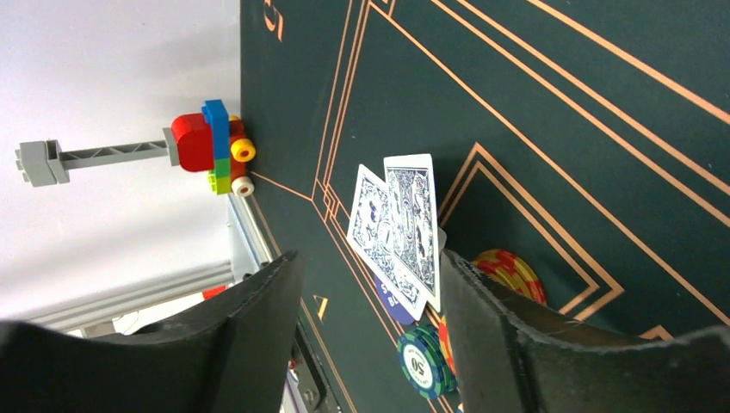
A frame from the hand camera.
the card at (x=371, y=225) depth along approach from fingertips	8 cm.
